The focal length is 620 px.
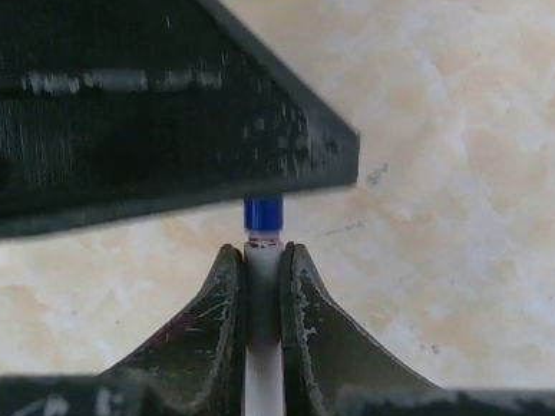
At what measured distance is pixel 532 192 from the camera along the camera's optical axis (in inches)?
9.06

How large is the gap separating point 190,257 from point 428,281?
92 millimetres

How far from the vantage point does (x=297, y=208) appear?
241 millimetres

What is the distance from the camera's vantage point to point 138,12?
106 millimetres

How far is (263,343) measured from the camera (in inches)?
4.84

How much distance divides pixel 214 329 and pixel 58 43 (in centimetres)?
5.3

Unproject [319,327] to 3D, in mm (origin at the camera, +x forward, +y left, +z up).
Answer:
(95, -6, -18)

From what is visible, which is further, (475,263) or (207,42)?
(475,263)

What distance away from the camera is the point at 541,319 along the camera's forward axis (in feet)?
0.740

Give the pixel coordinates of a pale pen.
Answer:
(263, 400)

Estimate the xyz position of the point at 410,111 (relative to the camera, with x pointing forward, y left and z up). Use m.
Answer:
(0.239, -0.052, 0.038)

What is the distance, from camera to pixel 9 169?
0.101m

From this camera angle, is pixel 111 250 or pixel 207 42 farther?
pixel 111 250

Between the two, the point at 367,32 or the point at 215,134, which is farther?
the point at 367,32

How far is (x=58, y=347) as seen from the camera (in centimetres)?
24.9

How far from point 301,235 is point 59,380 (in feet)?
0.675

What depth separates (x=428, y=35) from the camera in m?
0.241

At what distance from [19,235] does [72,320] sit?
16.5cm
